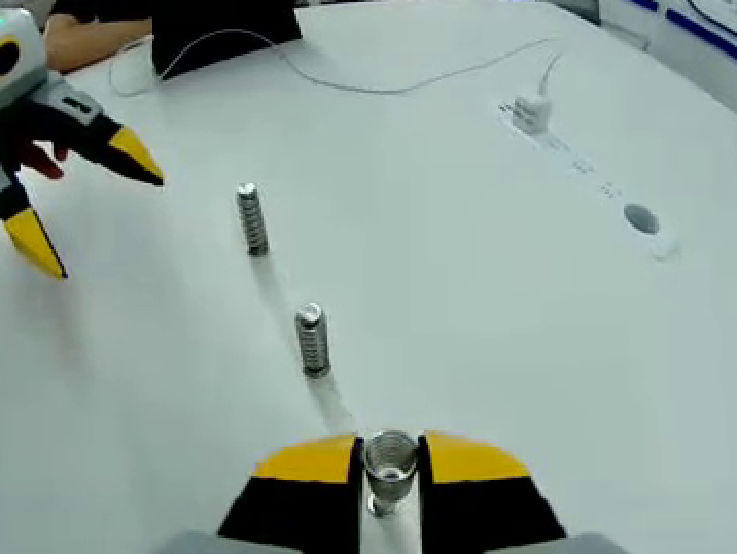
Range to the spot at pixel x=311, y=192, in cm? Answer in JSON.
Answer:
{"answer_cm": 35.4}
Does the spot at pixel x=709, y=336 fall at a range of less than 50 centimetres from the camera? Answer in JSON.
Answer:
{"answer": true}
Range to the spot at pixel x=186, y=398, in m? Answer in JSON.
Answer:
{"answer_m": 0.233}
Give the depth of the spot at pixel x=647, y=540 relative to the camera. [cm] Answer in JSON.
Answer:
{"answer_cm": 17.7}
